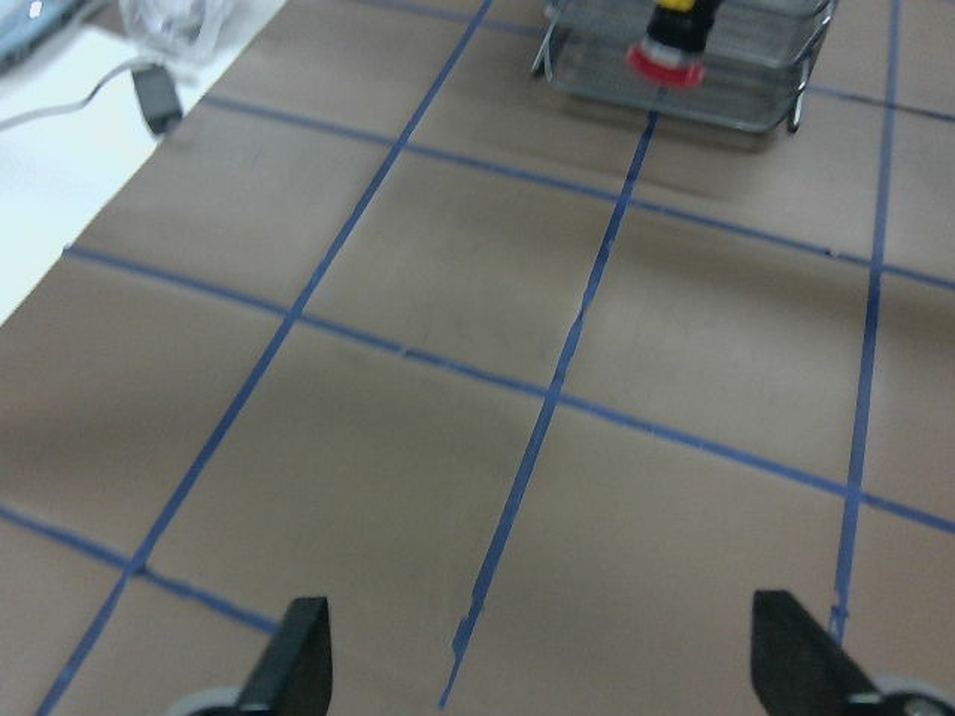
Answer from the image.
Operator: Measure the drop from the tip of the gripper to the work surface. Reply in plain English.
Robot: To bring its tips level with the work surface, the hand must descend 12.7 inches.
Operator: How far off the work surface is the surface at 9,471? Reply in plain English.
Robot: The surface at 9,471 is 0.0 inches above the work surface.
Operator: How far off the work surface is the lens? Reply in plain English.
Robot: The camera is 19.4 inches above the work surface.
